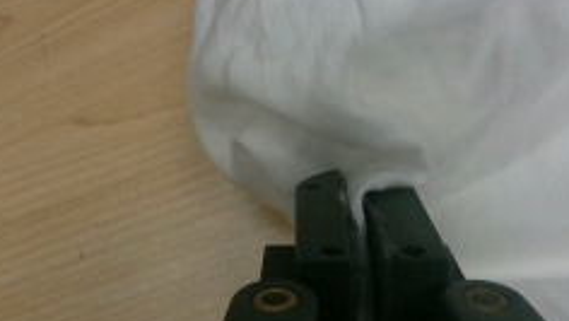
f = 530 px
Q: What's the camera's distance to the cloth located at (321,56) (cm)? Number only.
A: 12.0
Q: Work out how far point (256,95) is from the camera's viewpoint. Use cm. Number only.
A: 11.6
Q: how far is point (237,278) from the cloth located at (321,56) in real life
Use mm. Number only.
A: 55
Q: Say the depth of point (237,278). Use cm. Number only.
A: 12.2
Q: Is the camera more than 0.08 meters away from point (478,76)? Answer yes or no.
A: Yes.
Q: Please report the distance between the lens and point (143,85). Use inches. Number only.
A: 6.1
